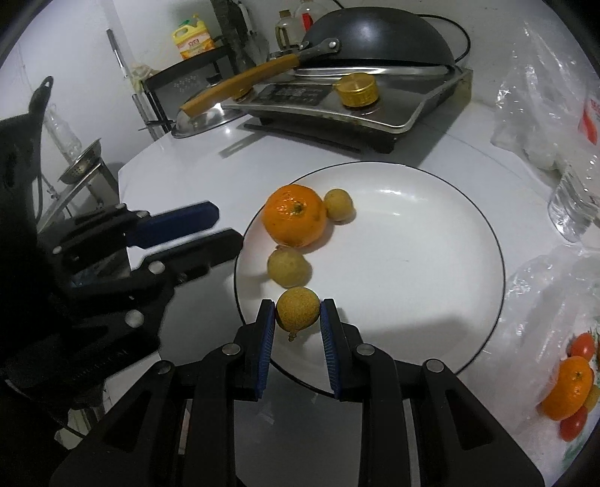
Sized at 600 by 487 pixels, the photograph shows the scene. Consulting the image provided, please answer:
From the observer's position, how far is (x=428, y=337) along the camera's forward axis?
111 mm

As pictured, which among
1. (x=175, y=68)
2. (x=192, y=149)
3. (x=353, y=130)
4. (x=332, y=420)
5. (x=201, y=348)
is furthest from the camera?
(x=175, y=68)

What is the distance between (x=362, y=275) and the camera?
0.150 metres

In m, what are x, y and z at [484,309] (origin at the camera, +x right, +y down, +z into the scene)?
(0.106, 0.037, 0.094)

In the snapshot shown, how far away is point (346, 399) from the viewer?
0.065 metres

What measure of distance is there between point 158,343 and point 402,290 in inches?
5.45

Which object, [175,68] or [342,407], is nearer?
[342,407]

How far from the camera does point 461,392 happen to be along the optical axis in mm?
48

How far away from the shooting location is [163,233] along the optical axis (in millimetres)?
120

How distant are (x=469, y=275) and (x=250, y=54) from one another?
1.025m

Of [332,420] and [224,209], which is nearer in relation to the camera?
[332,420]

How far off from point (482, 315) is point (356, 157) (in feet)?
0.697

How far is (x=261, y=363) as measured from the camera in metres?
0.076

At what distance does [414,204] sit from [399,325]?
0.098m

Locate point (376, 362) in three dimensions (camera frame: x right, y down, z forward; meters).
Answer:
(0.028, 0.041, 0.069)

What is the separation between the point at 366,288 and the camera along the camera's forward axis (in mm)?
144

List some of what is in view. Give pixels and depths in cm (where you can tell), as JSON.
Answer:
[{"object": "plastic bag", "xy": [555, 300]}, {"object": "white plate", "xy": [431, 285], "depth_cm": 13.3}]

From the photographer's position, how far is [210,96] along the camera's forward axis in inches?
9.08
